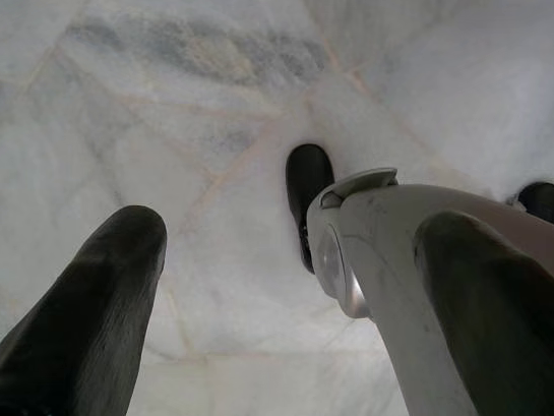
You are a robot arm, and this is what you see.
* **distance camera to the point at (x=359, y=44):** 23.1 inches
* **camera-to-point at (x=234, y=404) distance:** 26.8 inches
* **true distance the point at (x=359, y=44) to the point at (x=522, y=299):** 22.7 inches
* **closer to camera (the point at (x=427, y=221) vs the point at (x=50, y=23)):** The point at (x=427, y=221)
